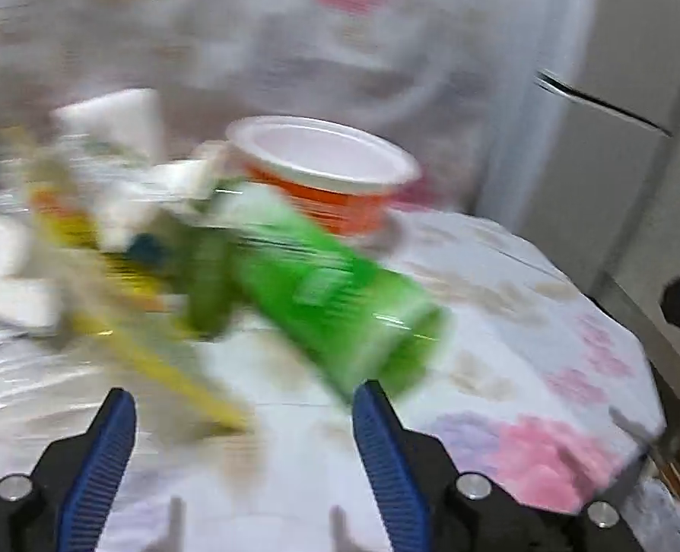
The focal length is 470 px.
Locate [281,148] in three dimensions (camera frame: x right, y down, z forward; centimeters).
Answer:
(-4.9, -11.3, 40.5)

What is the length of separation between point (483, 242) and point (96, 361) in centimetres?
36.3

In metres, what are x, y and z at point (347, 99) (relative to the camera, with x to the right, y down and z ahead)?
(0.012, -0.166, 0.423)

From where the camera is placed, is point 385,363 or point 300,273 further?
point 300,273

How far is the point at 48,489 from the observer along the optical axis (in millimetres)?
65

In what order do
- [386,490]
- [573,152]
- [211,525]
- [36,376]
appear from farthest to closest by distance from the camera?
[573,152] → [36,376] → [211,525] → [386,490]

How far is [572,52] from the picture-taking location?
0.507m

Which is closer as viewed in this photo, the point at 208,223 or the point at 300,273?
the point at 300,273

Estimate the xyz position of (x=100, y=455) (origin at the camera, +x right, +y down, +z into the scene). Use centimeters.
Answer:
(-4.6, 3.6, 7.9)

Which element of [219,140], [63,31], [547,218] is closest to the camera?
[63,31]

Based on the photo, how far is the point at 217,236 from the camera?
264 millimetres

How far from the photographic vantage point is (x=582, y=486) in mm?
234

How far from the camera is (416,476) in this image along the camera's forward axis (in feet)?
0.274

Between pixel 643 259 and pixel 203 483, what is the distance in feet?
3.769

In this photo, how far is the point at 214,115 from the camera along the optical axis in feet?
1.225

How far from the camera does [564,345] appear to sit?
0.336m

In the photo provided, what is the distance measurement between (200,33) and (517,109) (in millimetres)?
465

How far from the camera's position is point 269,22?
1.146 feet

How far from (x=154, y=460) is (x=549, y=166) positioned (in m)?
0.607

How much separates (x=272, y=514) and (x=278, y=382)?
0.078m

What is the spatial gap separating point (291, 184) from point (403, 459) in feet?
0.848

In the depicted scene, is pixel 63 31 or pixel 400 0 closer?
pixel 63 31

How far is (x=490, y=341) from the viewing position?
1.069 ft
